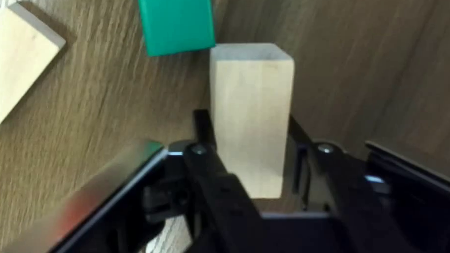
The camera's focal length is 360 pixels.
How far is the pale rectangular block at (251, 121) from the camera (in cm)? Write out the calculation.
Actual span ≈ 3.2 cm
Opposite edges: (211, 121), (288, 121)
Span in the image = 288 - 211 = 77 px
Depth = focal length * actual span / span in the image = 360 * 3.2 / 77 = 15.0 cm
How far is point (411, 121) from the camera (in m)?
0.209
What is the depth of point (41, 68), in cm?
16.7
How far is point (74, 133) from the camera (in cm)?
19.7
